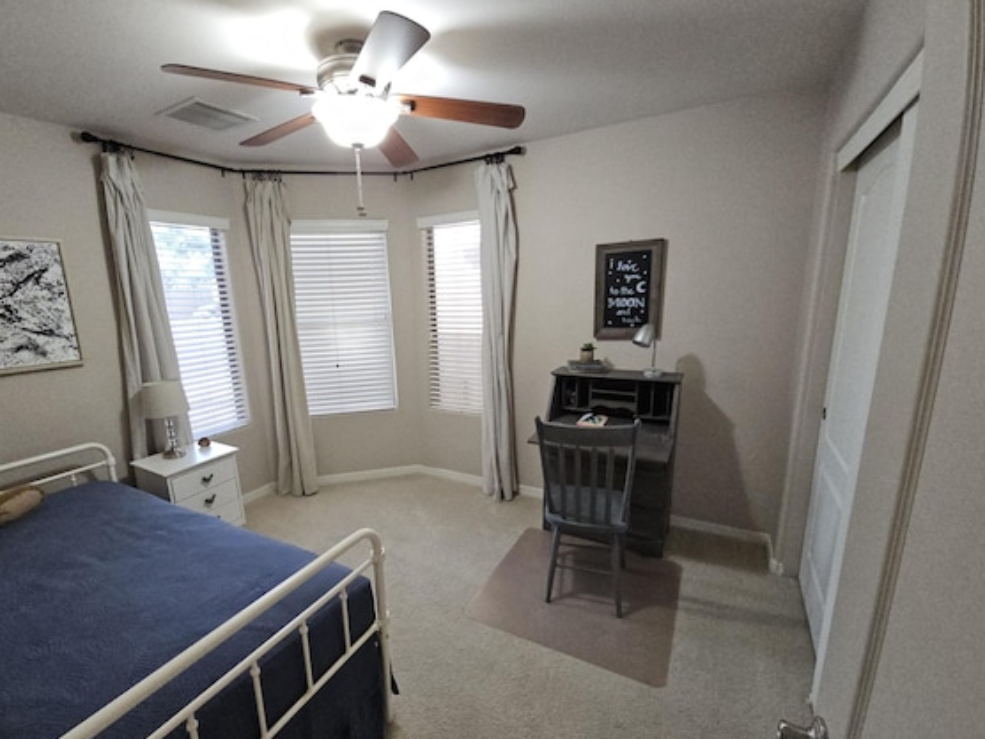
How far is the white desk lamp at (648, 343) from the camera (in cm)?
259.8
